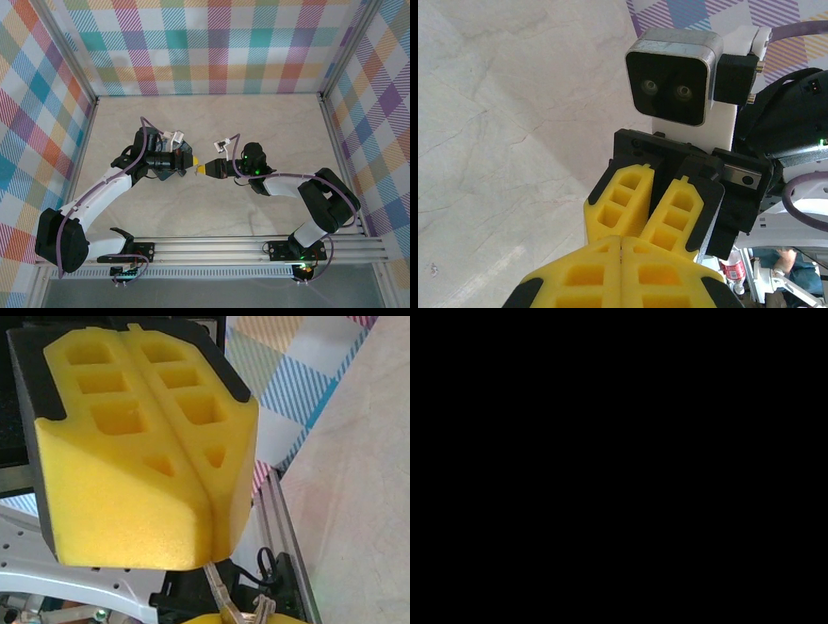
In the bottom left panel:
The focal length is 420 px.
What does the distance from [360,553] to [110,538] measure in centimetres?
34.7

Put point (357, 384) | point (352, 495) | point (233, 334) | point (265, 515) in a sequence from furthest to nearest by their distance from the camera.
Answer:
point (265, 515), point (233, 334), point (357, 384), point (352, 495)

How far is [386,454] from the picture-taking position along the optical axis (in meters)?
0.403

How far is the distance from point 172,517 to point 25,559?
0.373 metres

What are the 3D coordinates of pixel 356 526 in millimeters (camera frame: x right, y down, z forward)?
(152, 57, 408)

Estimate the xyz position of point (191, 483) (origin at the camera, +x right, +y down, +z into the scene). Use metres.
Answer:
(-0.002, 0.003, 0.077)

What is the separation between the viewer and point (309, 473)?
56.3 cm

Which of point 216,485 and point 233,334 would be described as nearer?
point 216,485

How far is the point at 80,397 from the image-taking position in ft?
0.290

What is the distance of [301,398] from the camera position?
2.151 feet

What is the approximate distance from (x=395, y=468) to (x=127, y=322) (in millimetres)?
335

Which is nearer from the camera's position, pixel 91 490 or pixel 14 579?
pixel 91 490

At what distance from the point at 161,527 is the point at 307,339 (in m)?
0.595

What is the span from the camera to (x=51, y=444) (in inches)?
3.18

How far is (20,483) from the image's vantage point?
0.146 metres

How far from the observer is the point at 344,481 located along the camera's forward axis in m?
0.464

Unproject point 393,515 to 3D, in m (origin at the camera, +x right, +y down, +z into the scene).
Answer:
(0.167, 0.040, 0.357)

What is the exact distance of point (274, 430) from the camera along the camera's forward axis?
2.242ft

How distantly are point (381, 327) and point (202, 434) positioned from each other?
51.8 cm

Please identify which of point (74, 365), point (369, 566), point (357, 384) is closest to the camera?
point (74, 365)

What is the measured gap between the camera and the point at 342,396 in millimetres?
556

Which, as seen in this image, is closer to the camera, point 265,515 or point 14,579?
point 14,579
